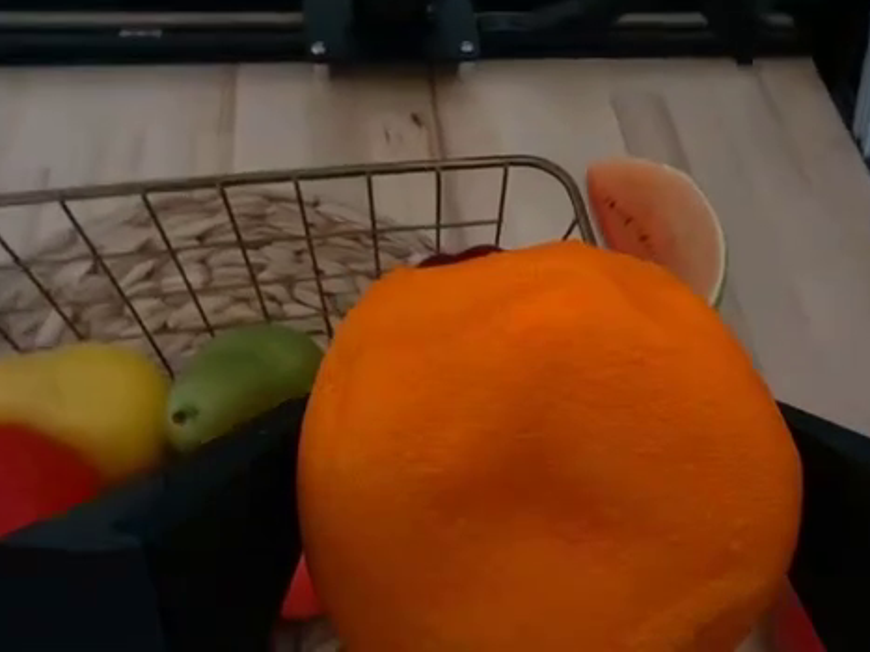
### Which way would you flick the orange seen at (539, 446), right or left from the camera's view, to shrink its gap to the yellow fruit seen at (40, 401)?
Left

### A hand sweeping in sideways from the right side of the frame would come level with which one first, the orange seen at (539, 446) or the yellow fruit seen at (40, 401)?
The orange

